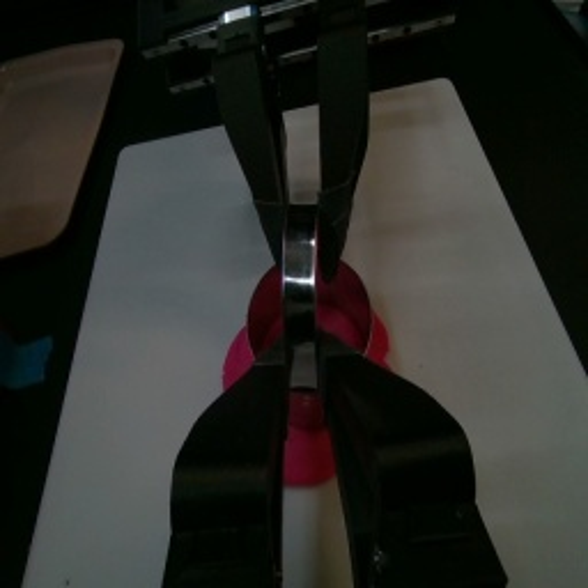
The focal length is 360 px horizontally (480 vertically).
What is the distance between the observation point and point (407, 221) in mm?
207

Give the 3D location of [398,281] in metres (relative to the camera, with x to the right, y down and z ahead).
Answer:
(0.055, -0.005, 0.191)

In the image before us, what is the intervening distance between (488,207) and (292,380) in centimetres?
14.7

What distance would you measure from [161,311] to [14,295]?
10.2 centimetres

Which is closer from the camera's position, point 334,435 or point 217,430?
point 217,430

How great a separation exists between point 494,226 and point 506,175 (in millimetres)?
33

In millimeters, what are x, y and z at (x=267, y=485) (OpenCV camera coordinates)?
(-5, 28, 70)

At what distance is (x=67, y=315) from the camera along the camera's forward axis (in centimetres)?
20.9

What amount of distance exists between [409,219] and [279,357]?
12.3 centimetres

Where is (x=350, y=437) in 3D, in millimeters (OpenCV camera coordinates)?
(15, 28, 94)

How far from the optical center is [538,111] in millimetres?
232

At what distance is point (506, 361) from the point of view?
6.53 inches

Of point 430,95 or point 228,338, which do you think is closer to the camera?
point 228,338

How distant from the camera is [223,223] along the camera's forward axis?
0.223 metres

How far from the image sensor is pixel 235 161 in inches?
9.71

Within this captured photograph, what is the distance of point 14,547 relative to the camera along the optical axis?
159 millimetres

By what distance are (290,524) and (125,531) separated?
0.073 m

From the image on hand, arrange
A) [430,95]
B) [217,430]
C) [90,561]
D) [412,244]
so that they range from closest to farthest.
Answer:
[217,430]
[90,561]
[412,244]
[430,95]

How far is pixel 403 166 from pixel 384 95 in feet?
0.185

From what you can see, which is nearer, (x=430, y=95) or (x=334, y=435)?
(x=334, y=435)

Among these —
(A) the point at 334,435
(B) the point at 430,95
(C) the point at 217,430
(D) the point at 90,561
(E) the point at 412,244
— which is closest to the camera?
(C) the point at 217,430

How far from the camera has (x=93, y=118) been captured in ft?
0.946

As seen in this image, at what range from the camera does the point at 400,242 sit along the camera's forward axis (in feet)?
0.661
